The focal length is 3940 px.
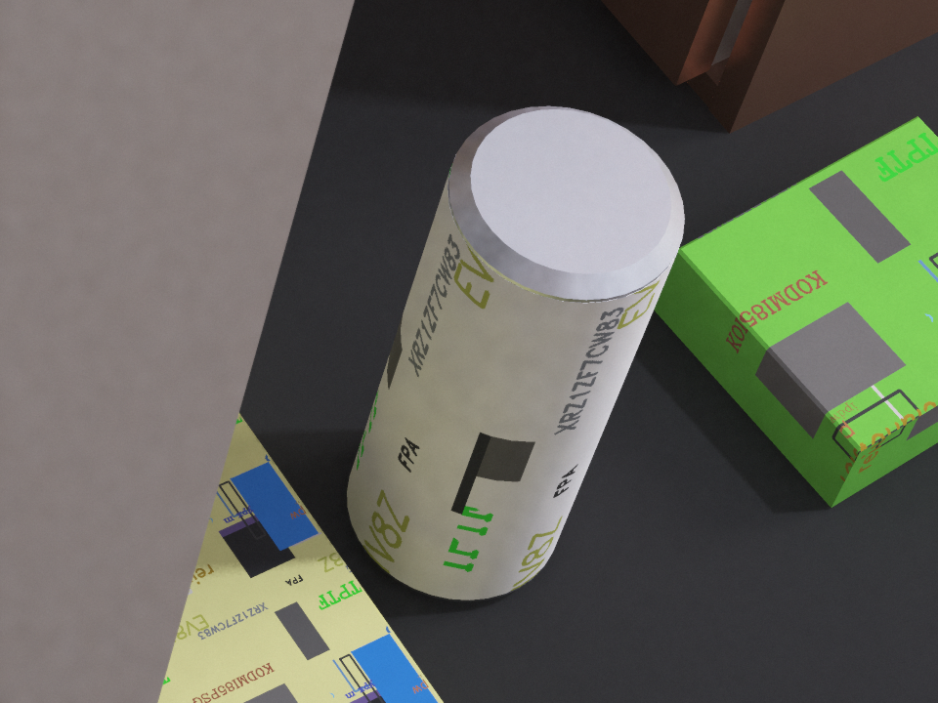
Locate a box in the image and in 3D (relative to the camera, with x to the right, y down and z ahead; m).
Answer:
(827, 311), at (0.090, -0.010, 0.993)

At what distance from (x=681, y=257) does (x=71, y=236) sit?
1.861 feet

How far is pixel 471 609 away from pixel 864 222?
0.497 feet

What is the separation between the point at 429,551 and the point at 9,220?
0.511 meters

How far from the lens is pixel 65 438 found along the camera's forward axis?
1.552ft

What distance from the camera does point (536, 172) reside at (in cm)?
86.0

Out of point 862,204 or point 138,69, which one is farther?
point 862,204

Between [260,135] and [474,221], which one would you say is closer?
[260,135]

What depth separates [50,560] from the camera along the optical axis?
49.7 cm

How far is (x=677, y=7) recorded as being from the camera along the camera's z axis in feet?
3.381

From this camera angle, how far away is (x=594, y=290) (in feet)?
2.782

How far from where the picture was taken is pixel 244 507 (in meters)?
0.920

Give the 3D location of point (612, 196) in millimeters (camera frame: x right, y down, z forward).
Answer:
(31, -34, 861)

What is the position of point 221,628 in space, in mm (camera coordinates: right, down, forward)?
(-57, 63, 899)

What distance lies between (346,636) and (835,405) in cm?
14.8

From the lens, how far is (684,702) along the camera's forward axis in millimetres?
949

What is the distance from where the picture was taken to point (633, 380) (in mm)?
1002

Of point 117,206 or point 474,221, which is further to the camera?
point 474,221
